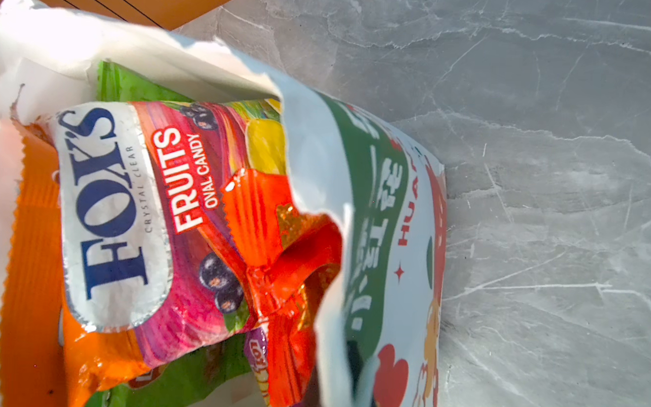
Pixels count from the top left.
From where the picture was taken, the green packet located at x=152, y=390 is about 6.9 inches away.
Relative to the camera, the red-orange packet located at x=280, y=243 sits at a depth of 4.5 inches.
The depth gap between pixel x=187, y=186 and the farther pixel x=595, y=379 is 3.6 inches.
